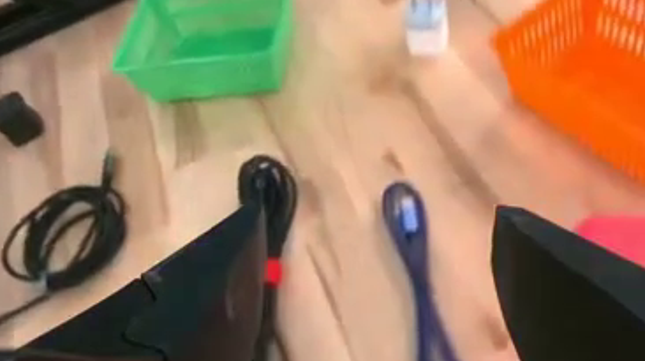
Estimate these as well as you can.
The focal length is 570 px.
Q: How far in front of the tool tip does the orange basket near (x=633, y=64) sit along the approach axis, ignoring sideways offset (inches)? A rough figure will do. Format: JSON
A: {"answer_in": 13}
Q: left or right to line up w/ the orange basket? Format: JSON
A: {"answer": "right"}
